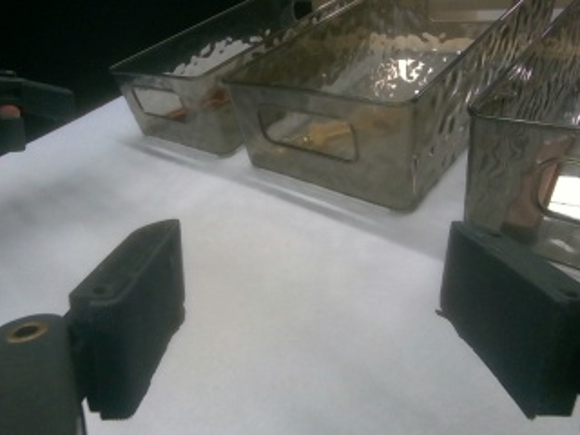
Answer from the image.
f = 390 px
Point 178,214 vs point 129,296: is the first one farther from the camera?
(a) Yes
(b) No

a

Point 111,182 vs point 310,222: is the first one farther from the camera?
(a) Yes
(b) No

a

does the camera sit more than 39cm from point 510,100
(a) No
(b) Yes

a

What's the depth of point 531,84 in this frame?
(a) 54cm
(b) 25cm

b

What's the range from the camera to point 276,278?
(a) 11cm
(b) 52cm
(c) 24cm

c

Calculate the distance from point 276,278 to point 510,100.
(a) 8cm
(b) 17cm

b

